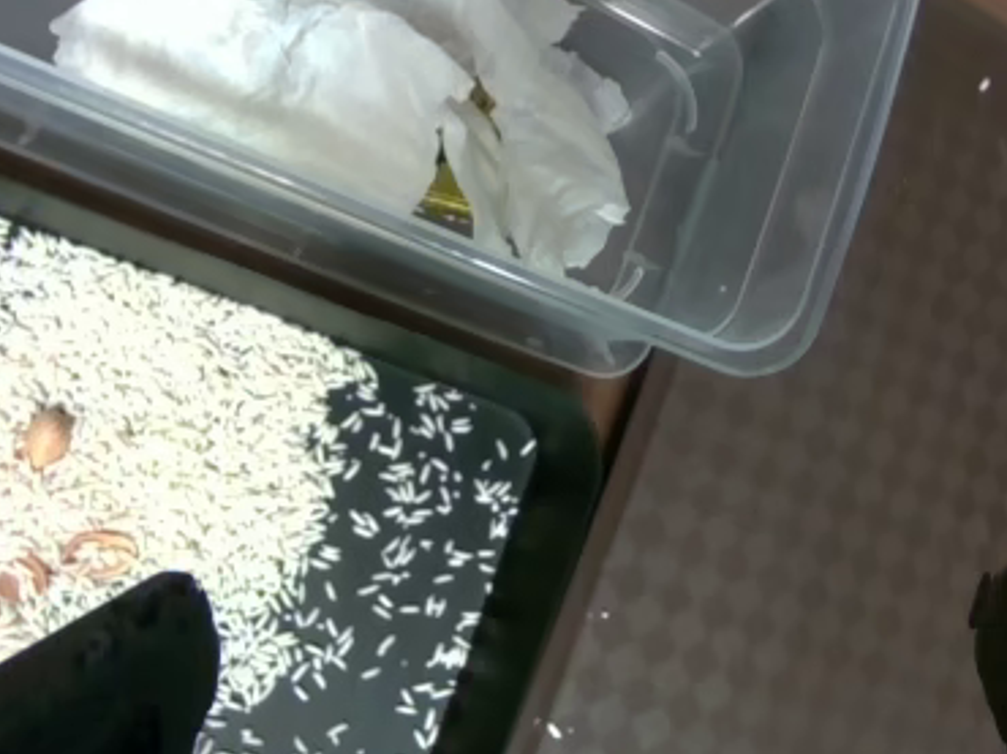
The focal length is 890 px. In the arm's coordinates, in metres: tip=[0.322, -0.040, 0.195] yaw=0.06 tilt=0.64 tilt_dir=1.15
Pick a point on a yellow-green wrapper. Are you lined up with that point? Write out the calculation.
Yellow-green wrapper: at (447, 194)
Going straight down, the gripper lands at: (381, 467)
Error right in the image ≈ 0.011 m
Error up in the image ≈ 0.079 m
Image right, in the arm's axes = (cos(yaw), sin(yaw)) = (cos(0.06), sin(0.06)) = (0.998, 0.060)
Image up, in the arm's axes = (-sin(yaw), cos(yaw)) = (-0.060, 0.998)
Move = error right × image right + error up × image up = 0.011 × (0.998, 0.060) + 0.079 × (-0.060, 0.998) = (0.006, 0.080) m
Goal = tip + move = (0.322, -0.040) + (0.006, 0.080) = (0.328, 0.040) m
Distance to move = √(0.006² + 0.080²) = 0.080 m
Lined up (within 0.02 m)? 0.080 ≥ 0.02, so no
